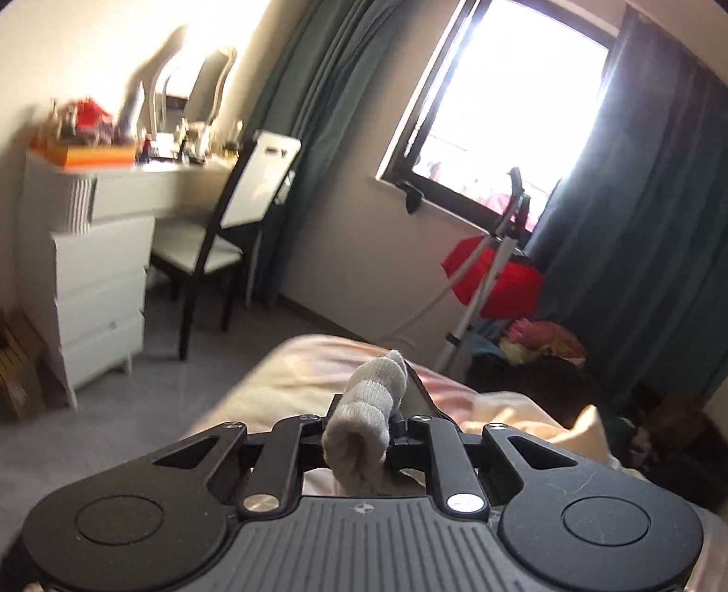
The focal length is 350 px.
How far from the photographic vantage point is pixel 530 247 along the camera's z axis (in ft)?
4.63

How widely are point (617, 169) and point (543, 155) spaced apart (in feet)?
1.26

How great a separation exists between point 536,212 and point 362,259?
0.89m

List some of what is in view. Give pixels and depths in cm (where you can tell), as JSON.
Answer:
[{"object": "pale seat", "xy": [221, 254], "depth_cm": 128.6}, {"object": "bright window", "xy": [516, 99]}]

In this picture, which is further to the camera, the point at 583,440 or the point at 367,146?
the point at 367,146

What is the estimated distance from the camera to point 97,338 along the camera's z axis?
842 millimetres

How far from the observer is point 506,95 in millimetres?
1429

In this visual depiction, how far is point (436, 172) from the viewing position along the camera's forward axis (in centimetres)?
166.8

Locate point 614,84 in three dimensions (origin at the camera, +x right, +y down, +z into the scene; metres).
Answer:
(1.149, -1.003, 1.066)

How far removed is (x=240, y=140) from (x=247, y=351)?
0.98 metres

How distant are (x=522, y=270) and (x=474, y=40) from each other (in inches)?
49.01

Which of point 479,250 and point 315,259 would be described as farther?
point 315,259

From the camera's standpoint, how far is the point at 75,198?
0.59 meters

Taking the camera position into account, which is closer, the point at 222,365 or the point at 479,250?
the point at 479,250

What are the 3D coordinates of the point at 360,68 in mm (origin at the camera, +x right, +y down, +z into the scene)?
(-19, -1097, 1420)

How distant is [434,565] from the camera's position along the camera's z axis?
0.04m

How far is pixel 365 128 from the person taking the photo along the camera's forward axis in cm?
157.3

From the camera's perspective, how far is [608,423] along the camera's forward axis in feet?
3.35
